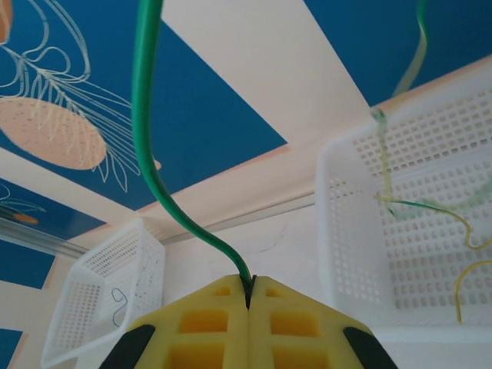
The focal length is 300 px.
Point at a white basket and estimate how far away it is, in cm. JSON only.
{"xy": [125, 264], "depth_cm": 82.4}
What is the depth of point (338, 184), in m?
0.422
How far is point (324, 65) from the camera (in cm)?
33.8
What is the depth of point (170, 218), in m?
0.709
